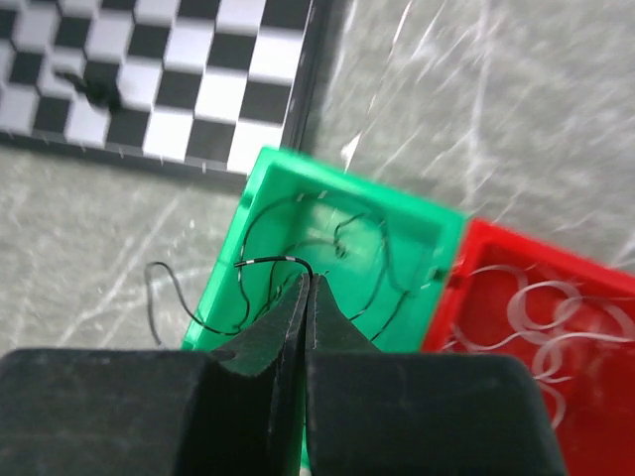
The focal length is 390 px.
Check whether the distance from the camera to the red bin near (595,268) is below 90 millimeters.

no

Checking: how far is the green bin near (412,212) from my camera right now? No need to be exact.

205 millimeters

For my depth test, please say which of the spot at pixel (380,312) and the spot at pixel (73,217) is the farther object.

the spot at pixel (73,217)

